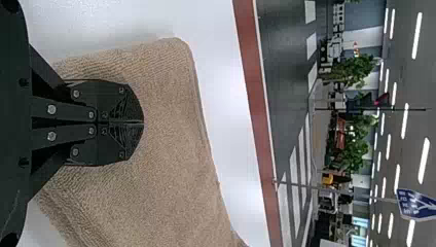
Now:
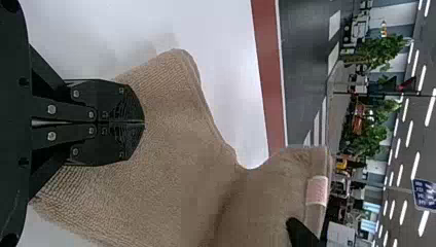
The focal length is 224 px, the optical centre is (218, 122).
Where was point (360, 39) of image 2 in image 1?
[336, 59]
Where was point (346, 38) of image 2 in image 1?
[322, 58]
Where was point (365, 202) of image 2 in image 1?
[353, 217]
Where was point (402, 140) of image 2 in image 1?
[382, 153]
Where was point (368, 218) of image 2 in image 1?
[358, 234]
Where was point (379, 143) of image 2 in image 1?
[362, 157]
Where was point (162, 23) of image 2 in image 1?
[146, 12]
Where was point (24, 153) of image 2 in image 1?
on the gripper
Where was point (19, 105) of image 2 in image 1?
on the gripper
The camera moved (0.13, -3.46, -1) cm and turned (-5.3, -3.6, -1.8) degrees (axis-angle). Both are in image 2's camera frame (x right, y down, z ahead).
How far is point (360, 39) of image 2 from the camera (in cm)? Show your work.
In image 1: (336, 59)
Lens distortion: small
With the camera's turn undone = (336, 59) rotated by (5.3, 3.6, 1.8) degrees = (361, 37)
Disparity in y = 37 − 39 = -2 px, too small to triangulate
Depth by eye ≈ 724.4 cm
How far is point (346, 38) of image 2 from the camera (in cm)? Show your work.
In image 1: (322, 58)
Lens distortion: small
With the camera's turn undone = (322, 58) rotated by (5.3, 3.6, 1.8) degrees = (346, 36)
Disparity in y = 36 − 38 = -2 px, too small to triangulate
Depth by eye ≈ 715.7 cm
